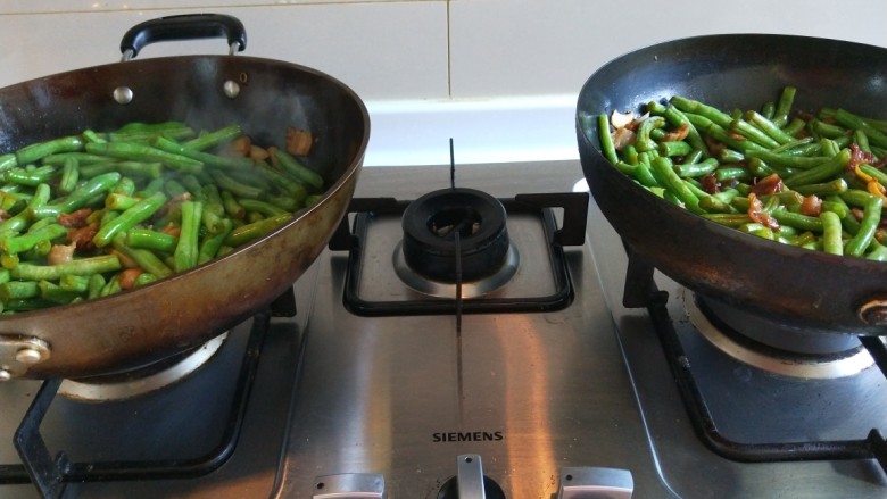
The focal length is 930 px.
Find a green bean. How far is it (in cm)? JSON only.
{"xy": [144, 155], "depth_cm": 67.5}
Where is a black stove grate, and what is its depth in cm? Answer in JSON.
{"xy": [467, 306], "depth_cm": 64.7}
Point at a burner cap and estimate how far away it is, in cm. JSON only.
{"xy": [444, 229], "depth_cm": 69.3}
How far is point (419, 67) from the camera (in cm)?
80.4
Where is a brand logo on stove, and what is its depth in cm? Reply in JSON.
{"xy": [466, 437], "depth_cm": 56.5}
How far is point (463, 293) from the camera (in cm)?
65.8
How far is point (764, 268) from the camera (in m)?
0.499
